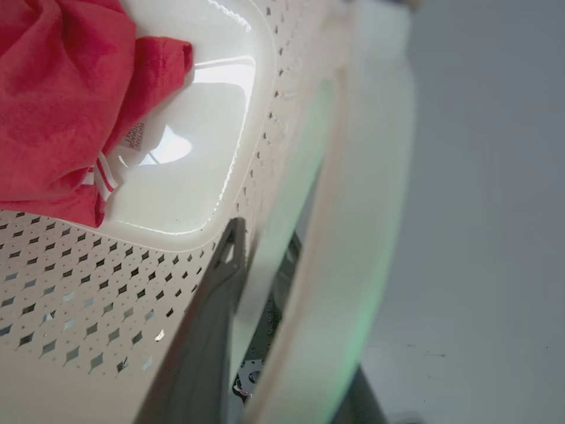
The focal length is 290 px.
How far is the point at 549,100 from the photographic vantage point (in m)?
0.432

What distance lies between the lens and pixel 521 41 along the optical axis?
0.404 meters

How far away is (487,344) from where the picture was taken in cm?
56.2

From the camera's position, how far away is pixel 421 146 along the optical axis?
1.460 feet

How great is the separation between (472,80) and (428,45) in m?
0.081

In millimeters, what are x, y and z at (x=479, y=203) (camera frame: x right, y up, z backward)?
(305, 13, -476)

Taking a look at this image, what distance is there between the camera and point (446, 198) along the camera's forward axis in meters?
0.472

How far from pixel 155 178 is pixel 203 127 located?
59 mm

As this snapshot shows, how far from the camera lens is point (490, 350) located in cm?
56.8

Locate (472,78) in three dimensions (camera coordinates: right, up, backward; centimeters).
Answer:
(26.2, 18.4, -41.8)

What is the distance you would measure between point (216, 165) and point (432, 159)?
1.166 feet

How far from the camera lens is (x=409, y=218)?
476mm

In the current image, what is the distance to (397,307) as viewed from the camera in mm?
522

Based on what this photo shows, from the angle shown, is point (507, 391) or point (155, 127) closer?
point (155, 127)

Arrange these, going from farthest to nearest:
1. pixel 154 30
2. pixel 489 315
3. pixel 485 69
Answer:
pixel 489 315 > pixel 485 69 > pixel 154 30

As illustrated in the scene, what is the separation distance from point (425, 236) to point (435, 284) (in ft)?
0.308

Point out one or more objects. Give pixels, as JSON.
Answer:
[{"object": "white side handle", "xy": [368, 236]}]

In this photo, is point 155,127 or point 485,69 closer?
point 155,127
